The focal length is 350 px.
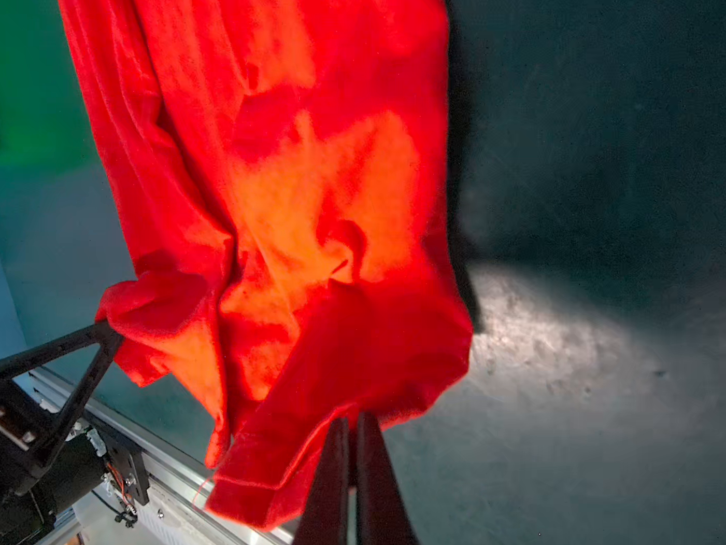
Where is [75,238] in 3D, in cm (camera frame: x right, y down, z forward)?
(-28.8, -3.2, 32.6)

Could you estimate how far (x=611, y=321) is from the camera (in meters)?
0.12

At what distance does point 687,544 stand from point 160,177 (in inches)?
10.88

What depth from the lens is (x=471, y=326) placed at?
0.14 meters

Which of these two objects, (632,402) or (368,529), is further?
(632,402)

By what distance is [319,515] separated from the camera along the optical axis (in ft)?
0.21

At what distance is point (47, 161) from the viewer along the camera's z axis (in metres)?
0.32

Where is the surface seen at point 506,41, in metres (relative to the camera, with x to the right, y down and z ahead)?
(0.045, -0.069, 0.109)

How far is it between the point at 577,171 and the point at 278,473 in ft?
0.42

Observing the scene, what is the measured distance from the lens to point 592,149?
0.353 feet

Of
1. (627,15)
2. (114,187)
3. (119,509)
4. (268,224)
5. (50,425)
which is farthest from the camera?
(119,509)

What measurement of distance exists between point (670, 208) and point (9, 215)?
653mm

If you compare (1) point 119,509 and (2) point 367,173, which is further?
(1) point 119,509

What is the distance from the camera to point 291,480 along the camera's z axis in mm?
113

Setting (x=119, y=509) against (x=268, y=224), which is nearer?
(x=268, y=224)

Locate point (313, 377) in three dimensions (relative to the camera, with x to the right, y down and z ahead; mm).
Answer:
(-19, 35, 129)

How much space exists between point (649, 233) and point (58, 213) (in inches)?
18.17

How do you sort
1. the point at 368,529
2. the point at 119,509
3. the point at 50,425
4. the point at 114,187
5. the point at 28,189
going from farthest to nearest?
1. the point at 119,509
2. the point at 28,189
3. the point at 114,187
4. the point at 50,425
5. the point at 368,529

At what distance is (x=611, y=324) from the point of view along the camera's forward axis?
0.392 ft

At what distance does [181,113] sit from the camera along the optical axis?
0.605 ft

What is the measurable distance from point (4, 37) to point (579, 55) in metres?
0.48

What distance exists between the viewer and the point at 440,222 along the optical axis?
0.13m

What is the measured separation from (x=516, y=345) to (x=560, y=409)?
26 mm
